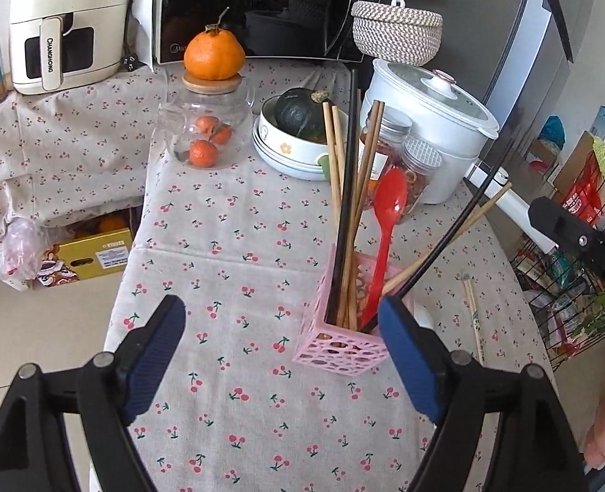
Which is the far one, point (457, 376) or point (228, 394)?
point (228, 394)
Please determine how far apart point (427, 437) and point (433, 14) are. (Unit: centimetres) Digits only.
57.8
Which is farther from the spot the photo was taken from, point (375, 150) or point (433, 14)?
point (433, 14)
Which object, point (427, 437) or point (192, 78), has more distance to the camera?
point (192, 78)
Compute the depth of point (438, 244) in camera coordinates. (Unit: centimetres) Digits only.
20.6
